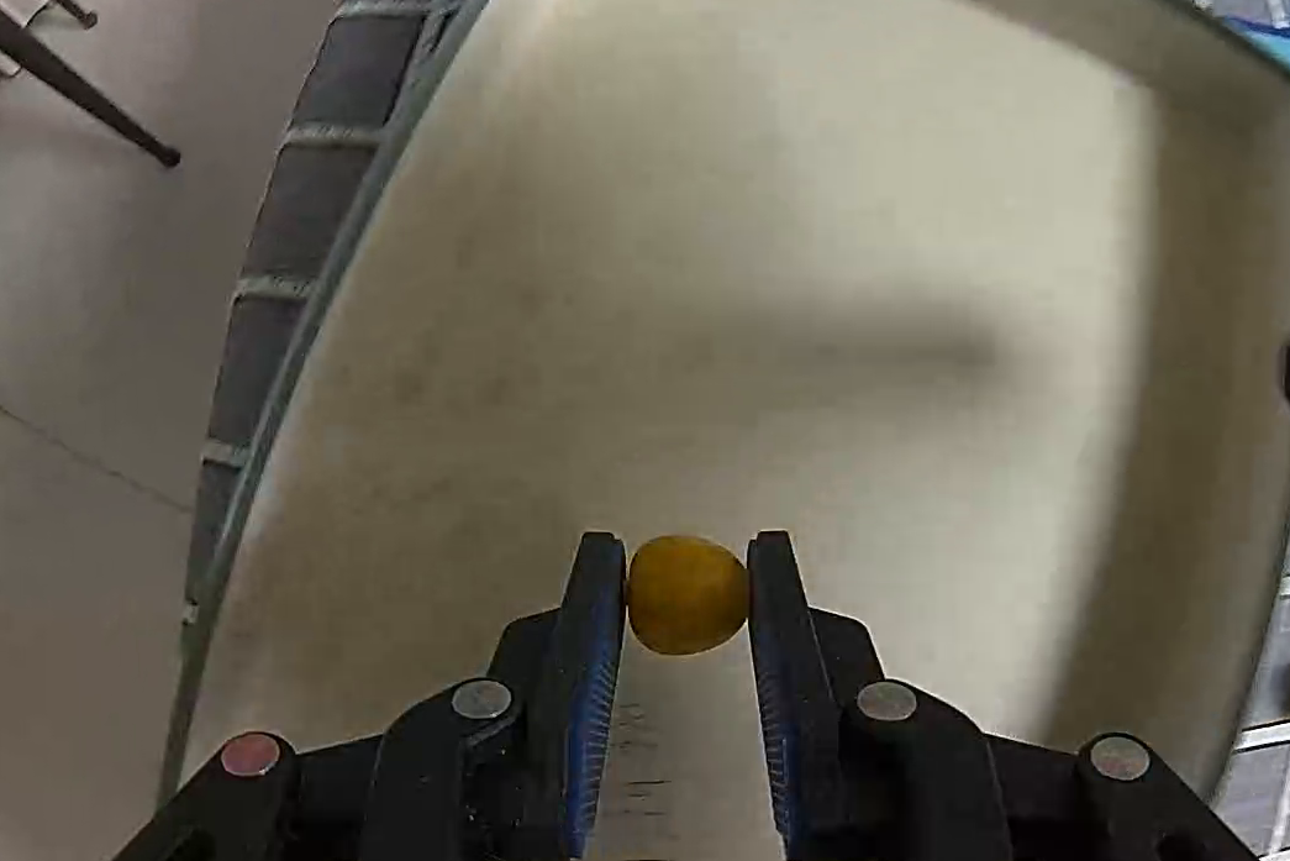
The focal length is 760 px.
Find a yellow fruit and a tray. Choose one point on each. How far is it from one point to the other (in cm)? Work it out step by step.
Yellow fruit: at (682, 588), depth ≈ 11.2 cm
Tray: at (799, 193), depth ≈ 17.5 cm
Offset in the image plane ≈ 7.9 cm
Depth offset = 17.5 − 11.2 = 6.3 cm
Distance = √(offset in the image plane² + depth offset²) = √(7.9² + 6.3²) = 10.1 cm
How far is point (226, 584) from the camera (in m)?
0.134
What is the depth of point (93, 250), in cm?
76.7
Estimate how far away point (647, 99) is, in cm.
18.1
